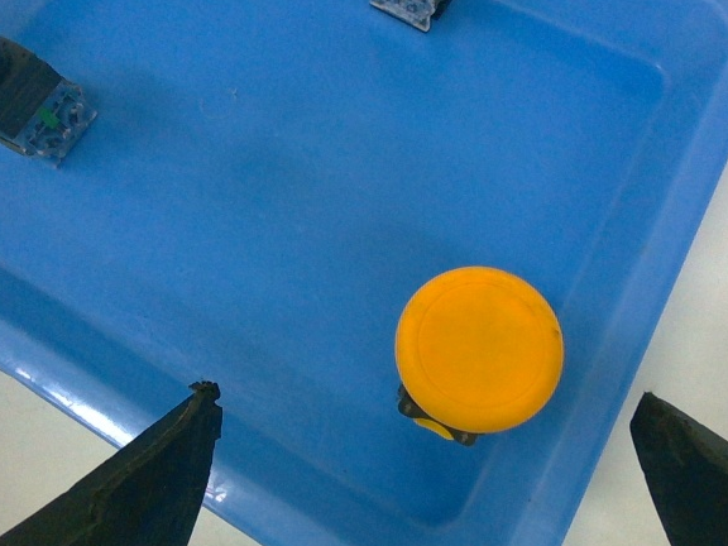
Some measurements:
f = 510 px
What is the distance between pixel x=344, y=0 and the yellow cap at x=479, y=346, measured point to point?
19.4 centimetres.

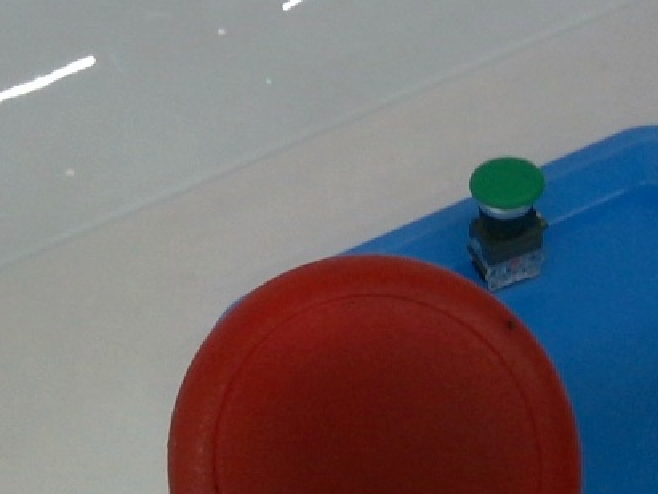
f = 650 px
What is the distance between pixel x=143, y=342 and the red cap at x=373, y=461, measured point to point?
39.0 centimetres.

